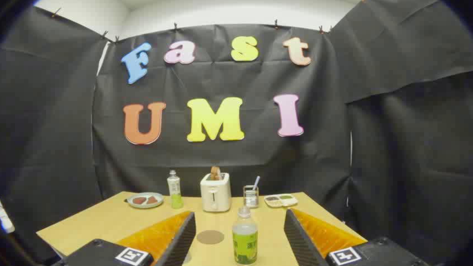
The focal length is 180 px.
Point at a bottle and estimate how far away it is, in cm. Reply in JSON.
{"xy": [245, 237], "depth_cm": 35.0}
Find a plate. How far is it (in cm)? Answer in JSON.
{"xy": [144, 200], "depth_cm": 80.3}
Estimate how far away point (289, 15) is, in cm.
114.2
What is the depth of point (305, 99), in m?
1.073
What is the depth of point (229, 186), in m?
0.864
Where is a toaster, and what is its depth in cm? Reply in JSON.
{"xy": [215, 191], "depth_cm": 76.0}
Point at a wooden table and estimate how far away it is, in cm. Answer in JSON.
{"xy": [104, 222], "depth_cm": 48.5}
